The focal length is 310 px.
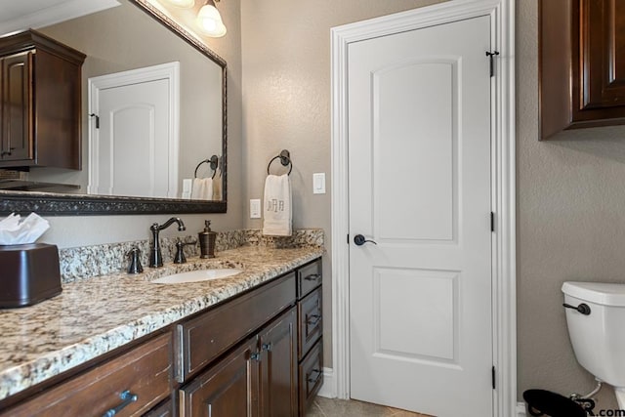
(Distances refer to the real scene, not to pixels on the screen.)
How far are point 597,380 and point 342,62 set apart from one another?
2035 millimetres

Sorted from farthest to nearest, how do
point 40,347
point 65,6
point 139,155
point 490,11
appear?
point 490,11
point 139,155
point 65,6
point 40,347

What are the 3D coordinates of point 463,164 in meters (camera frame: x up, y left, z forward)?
(0.23, -0.78, 1.60)

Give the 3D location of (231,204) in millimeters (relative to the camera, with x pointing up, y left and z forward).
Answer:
(25, 509, 1943)

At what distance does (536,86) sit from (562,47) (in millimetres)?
225

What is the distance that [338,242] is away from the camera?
182 centimetres

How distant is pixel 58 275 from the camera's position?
0.83 meters

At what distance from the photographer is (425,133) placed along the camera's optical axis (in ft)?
5.46

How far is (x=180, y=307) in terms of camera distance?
742 millimetres

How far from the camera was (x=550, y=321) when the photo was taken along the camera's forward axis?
58.5 inches

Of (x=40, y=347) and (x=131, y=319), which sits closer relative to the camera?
(x=40, y=347)

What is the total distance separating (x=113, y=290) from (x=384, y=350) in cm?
143

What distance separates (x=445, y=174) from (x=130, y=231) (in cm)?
152

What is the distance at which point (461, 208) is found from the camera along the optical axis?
1605 millimetres

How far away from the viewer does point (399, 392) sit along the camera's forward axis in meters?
1.72

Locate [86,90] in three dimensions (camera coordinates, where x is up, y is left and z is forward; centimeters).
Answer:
(42, 80, 109)

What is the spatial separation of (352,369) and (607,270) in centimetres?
136

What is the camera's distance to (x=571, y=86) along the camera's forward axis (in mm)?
1220

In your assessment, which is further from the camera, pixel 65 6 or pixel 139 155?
pixel 139 155

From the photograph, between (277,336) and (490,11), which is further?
(490,11)

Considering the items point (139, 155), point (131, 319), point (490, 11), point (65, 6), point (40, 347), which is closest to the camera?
point (40, 347)

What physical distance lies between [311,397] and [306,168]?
4.19ft

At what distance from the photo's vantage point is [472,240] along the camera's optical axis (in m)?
1.59
